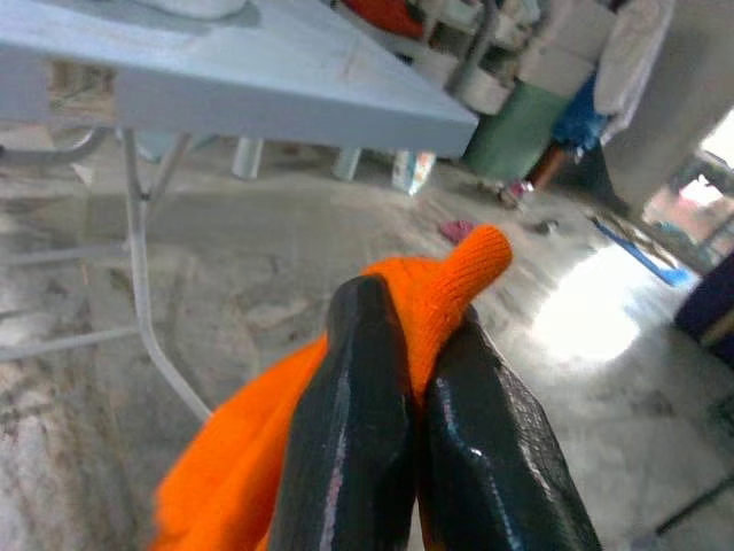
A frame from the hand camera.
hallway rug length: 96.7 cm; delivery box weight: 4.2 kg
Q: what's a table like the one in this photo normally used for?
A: putting things on
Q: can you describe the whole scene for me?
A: a dark gripper is holding a piece of bright orange knitted fabric above a shiny, stained floor. there's a pale table with metal legs on the left, and a cluttered area with containers and hanging cloth in the background. bright light comes in from the right and reflects off the floor.
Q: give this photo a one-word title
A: grip
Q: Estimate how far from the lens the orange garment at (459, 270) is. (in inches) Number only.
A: 2.8
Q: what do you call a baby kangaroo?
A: a joey
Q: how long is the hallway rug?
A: 96.7 cm
